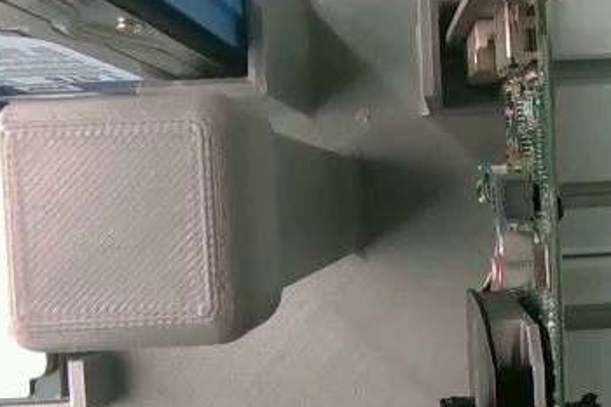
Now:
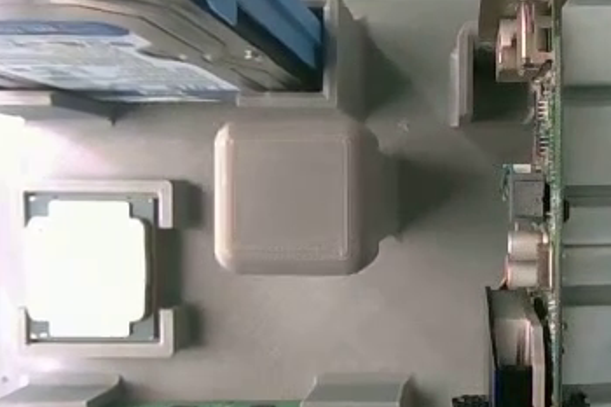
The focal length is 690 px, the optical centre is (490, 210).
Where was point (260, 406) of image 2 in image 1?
out of view
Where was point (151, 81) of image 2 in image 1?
[17, 71]
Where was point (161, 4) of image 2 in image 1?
out of view
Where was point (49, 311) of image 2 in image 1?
out of view
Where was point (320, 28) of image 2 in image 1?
out of view
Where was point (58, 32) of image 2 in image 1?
out of view
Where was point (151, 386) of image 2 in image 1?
out of view
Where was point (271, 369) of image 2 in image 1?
out of view
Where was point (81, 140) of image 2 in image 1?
out of view
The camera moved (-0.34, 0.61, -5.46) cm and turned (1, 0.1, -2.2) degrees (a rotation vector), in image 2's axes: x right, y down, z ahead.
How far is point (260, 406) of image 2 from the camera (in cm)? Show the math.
In image 1: out of view, so can't triangulate
Depth by eye ≈ 26.0 cm
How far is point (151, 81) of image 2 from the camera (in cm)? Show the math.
In image 1: (17, 71)
Lens distortion: too large to triangulate
Depth by eye ≈ 21.1 cm
